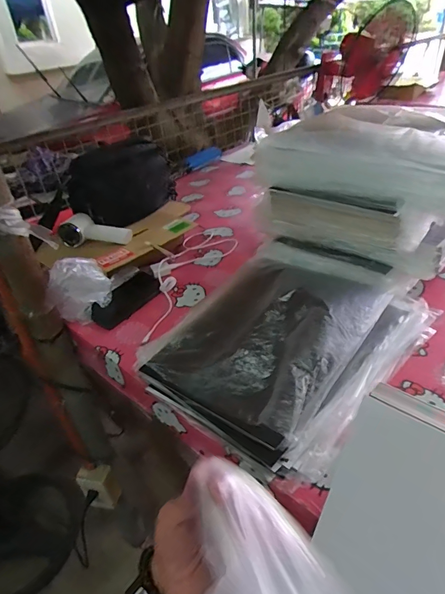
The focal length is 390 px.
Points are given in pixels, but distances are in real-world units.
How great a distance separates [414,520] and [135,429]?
0.988 meters

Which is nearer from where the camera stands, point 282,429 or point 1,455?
point 282,429

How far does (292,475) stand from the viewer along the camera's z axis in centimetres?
48.6

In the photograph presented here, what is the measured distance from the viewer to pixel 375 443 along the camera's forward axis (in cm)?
38.4

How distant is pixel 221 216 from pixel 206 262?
10.62 inches

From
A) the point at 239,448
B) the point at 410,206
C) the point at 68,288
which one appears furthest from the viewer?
the point at 68,288

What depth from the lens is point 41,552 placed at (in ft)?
4.124

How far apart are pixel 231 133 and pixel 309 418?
1574 mm

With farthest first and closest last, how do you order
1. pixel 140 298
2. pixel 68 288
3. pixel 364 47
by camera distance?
pixel 364 47 > pixel 140 298 > pixel 68 288

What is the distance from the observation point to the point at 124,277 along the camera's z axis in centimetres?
84.5

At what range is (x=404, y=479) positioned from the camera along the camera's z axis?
0.372 m

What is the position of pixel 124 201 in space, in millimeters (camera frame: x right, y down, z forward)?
(-239, -233, 958)

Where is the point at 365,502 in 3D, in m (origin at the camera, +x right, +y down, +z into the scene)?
(0.137, 0.197, 0.377)

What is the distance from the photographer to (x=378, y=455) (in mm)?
381

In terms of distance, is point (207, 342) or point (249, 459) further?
point (207, 342)

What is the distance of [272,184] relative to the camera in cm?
76.1

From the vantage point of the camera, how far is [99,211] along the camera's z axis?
2.937ft

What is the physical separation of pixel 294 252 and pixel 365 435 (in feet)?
1.544

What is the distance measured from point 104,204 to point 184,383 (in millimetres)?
517

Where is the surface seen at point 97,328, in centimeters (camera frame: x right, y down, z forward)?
(-24.6, 6.1, 77.2)

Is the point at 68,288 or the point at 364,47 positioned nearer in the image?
the point at 68,288

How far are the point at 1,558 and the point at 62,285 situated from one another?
3.686ft

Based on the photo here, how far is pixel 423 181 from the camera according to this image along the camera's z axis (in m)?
0.599
